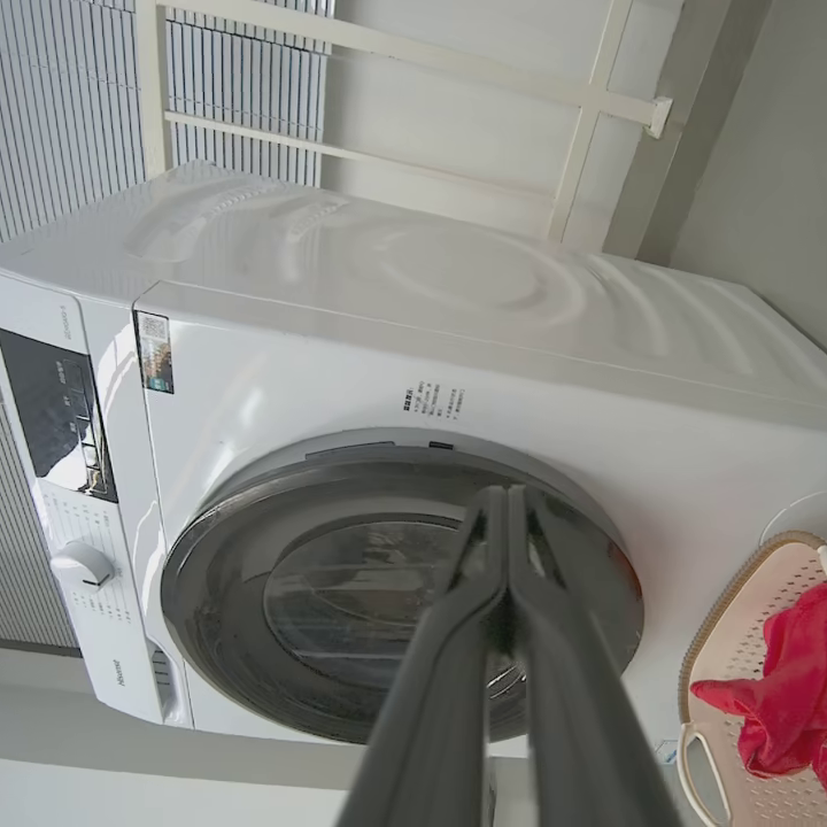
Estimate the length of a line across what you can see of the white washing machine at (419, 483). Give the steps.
Physical span ≈ 63.2 cm
Edge pixels: (362, 741), (476, 227)
Span in the image = √((476 − 362)² + (741 − 227)²) = 526 px
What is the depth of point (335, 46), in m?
1.050
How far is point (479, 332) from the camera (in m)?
0.480
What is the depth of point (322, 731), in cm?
64.0
